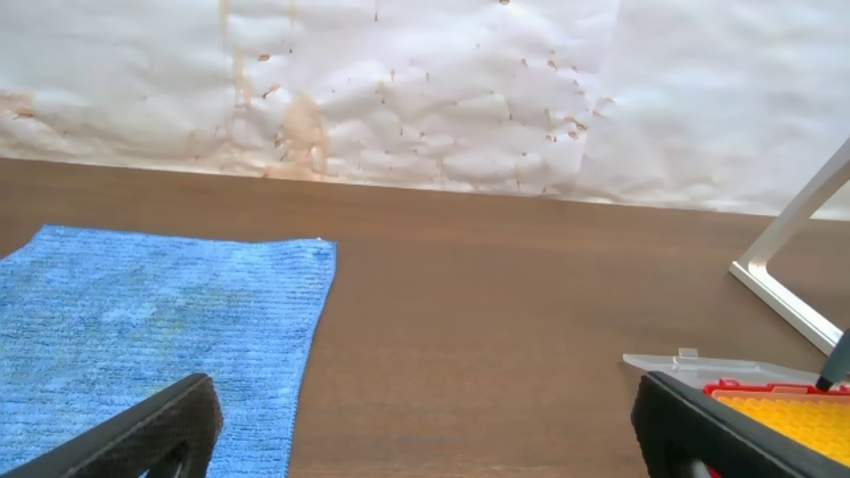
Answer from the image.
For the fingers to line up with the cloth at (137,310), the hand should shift 241 mm left.
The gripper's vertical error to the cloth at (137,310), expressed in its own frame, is 132 mm down.
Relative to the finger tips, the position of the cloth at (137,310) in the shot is higher.
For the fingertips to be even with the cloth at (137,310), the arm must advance 201 mm.
